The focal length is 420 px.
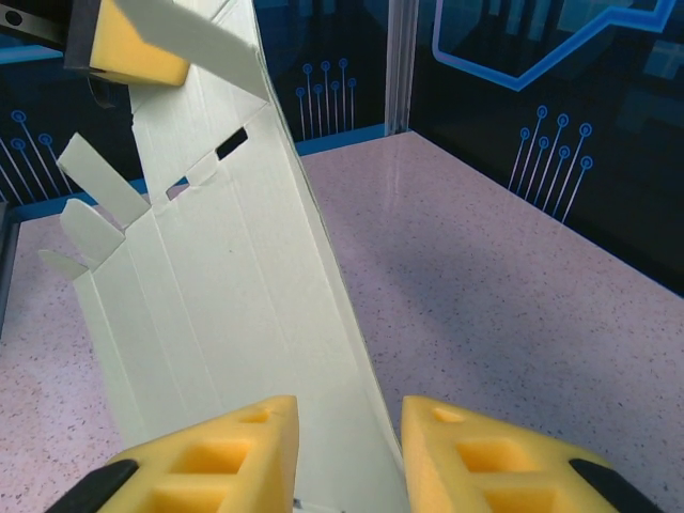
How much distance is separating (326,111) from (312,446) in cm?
78.7

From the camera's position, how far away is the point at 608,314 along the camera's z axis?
461 millimetres

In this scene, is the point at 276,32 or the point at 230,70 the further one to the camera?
the point at 276,32

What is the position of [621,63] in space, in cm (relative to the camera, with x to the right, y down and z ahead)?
(32.7, -23.2, 48.7)

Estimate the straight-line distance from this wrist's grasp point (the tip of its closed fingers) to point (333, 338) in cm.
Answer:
3.9

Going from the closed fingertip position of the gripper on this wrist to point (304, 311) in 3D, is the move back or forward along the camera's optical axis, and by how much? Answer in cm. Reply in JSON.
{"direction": "forward", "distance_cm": 4.5}

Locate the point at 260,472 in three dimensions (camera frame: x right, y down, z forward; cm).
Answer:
(-1.2, 3.1, 6.1)

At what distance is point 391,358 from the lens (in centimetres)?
42.1

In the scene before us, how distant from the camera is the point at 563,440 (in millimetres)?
351

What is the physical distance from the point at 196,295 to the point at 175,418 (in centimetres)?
7.6

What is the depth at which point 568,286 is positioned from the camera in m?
0.496

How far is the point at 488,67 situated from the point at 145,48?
63.4cm

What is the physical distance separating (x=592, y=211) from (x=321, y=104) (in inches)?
20.53

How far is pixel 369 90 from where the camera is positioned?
2.808 feet

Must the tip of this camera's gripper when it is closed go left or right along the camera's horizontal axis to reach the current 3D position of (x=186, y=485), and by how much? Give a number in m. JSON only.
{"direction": "left", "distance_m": 0.024}

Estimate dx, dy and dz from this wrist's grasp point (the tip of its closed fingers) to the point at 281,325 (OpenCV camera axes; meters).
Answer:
(-0.023, -0.012, 0.054)

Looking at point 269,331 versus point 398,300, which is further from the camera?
point 398,300

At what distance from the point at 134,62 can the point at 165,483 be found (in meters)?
0.160

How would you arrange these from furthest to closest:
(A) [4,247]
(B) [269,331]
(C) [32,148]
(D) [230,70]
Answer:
(C) [32,148]
(A) [4,247]
(B) [269,331]
(D) [230,70]

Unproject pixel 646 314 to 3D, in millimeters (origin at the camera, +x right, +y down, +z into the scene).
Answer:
(335, 60, 459)

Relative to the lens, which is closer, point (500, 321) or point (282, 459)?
point (282, 459)

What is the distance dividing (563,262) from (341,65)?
54.2 centimetres

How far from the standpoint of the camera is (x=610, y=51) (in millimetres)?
493

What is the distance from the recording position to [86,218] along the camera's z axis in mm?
243

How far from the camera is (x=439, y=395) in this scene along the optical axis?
387mm

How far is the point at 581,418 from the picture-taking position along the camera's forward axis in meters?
0.367

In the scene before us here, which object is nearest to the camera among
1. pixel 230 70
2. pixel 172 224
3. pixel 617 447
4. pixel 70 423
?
pixel 230 70
